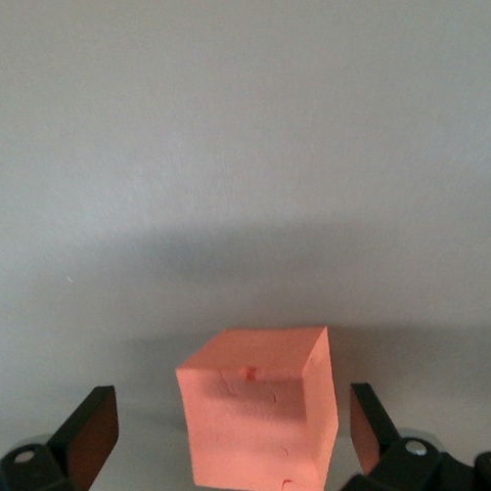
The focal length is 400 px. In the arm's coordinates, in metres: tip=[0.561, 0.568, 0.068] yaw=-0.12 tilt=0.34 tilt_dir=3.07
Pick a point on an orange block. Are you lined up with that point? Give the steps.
Orange block: at (256, 388)
Spot straight below the gripper: (238, 385)
Error right in the picture ~ 0.007 m
Error up in the picture ~ 0.000 m
Picture right, in the arm's axes = (cos(yaw), sin(yaw)) = (cos(-0.12), sin(-0.12)) = (0.993, -0.120)
Picture up, in the arm's axes = (-sin(yaw), cos(yaw)) = (0.120, 0.993)
Move = error right * picture right + error up * picture up = 0.007 * (0.993, -0.120) + 0.000 * (0.120, 0.993) = (0.007, -0.001) m
New position = tip + move = (0.561, 0.568) + (0.007, -0.001) = (0.568, 0.567) m
Length of the move = sqrt(0.007**2 + (-0.001)**2) = 0.007 m
Lined up (within 0.02 m)? 0.007 < 0.02, so yes
